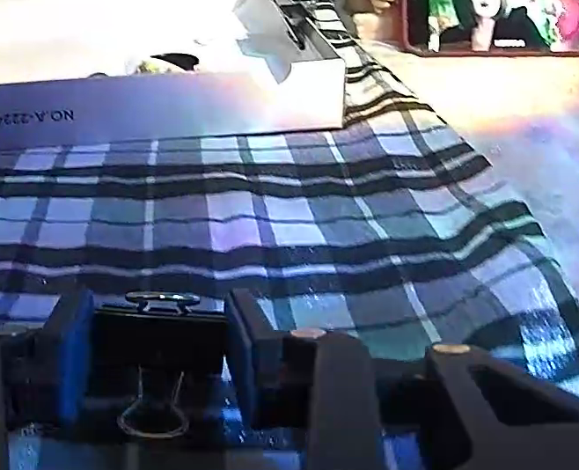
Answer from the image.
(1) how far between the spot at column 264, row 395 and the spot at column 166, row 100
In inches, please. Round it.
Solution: 8
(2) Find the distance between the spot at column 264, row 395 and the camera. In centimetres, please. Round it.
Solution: 10
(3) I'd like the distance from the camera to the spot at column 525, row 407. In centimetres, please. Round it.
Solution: 8
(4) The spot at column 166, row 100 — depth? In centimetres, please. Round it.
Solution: 29
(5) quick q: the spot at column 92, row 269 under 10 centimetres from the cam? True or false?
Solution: false
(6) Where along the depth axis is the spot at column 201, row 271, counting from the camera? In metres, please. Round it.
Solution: 0.22
